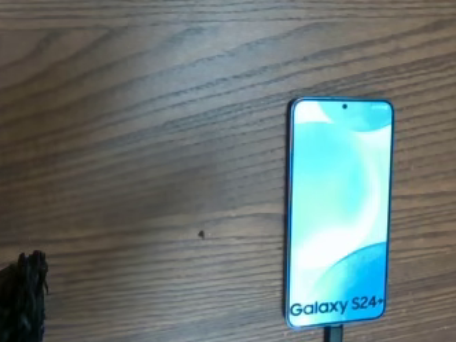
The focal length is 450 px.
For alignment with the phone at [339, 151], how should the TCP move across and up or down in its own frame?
Right 5.4 cm / down 7.4 cm.
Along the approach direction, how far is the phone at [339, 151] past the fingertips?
19.5 cm.
